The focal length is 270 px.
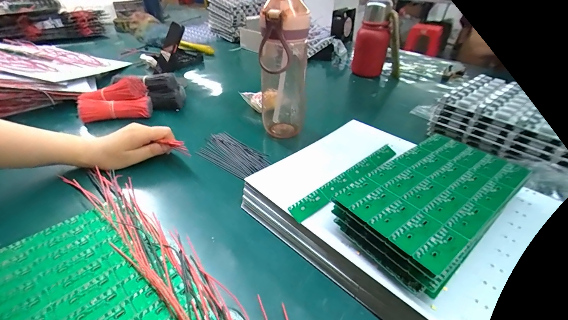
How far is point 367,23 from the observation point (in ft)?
2.180

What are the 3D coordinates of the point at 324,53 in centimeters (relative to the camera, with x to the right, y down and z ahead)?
(13.7, -35.9, 90.3)

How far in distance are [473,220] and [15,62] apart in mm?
828

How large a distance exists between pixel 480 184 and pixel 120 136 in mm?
443

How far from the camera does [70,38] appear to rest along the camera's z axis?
3.228 ft

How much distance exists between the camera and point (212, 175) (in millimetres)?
395

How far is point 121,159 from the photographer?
14.99 inches

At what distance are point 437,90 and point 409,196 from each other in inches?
18.58

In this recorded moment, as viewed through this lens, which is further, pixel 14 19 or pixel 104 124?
pixel 14 19

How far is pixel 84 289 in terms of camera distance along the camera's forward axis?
0.242 m

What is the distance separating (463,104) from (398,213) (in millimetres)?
301

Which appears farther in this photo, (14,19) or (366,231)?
(14,19)

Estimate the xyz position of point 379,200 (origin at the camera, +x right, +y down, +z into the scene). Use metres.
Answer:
(0.086, 0.037, 0.242)

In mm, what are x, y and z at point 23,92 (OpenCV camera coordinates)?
(-476, -124, 490)

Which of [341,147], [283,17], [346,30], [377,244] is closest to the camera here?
[377,244]

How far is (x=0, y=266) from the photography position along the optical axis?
257 mm

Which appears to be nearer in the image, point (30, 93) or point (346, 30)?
point (30, 93)

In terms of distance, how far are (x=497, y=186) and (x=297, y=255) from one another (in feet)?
0.678

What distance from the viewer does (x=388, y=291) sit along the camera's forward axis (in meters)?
0.214

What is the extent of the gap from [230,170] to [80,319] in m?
0.230

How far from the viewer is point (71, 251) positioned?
0.276 meters

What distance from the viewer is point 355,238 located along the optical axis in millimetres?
241

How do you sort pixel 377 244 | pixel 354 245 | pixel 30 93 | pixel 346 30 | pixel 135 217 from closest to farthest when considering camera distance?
pixel 377 244
pixel 354 245
pixel 135 217
pixel 30 93
pixel 346 30
